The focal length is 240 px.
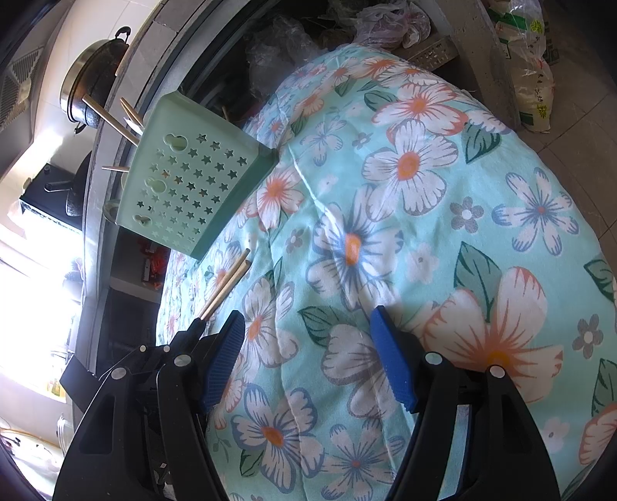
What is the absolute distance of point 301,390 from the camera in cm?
11.1

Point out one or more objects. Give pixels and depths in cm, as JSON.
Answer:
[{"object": "holder", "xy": [185, 189], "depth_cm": 22.1}]

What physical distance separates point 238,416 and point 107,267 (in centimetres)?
86.7

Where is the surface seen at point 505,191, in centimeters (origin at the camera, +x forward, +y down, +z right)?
(7.6, -2.8, 9.0)

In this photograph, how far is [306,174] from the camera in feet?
0.580

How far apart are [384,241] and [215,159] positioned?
178mm

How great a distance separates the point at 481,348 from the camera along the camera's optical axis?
68 mm

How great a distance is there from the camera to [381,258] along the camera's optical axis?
0.113m

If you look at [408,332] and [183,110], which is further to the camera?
[183,110]

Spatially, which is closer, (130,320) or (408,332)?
(408,332)

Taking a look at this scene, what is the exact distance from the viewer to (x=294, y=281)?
14.7 centimetres

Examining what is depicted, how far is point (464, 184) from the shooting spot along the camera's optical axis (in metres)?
0.091

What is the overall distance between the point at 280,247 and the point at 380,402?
0.120m

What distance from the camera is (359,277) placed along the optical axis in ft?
0.386

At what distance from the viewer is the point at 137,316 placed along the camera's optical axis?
1090 millimetres

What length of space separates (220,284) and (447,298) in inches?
7.24

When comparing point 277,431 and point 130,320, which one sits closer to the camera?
point 277,431

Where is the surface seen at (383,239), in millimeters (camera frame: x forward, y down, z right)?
(115, -7, 39)
